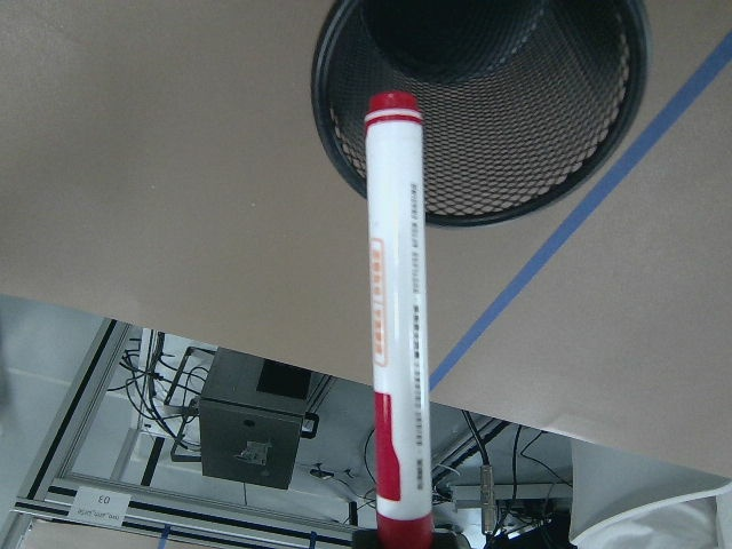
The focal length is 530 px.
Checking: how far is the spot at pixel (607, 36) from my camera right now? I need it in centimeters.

15.1 centimetres

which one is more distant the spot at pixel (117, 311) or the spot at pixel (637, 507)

the spot at pixel (637, 507)

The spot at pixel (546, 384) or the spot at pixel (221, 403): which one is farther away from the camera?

the spot at pixel (221, 403)

